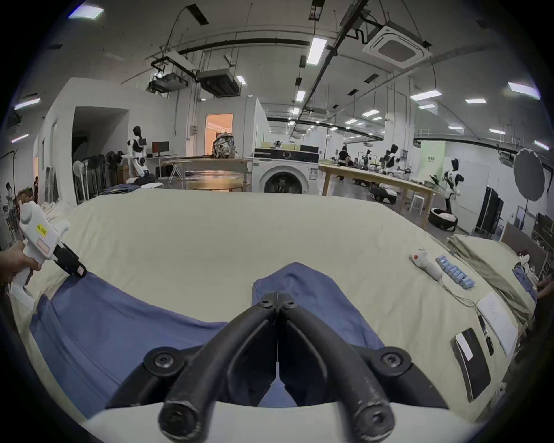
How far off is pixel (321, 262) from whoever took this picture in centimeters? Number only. 37
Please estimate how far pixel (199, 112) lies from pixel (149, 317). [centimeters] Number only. 734
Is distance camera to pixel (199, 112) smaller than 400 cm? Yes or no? no
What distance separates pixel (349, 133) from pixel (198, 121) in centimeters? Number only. 697
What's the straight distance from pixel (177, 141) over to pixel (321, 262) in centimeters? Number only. 663
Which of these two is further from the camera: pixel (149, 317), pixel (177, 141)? pixel (177, 141)
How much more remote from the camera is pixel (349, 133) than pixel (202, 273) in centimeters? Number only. 664
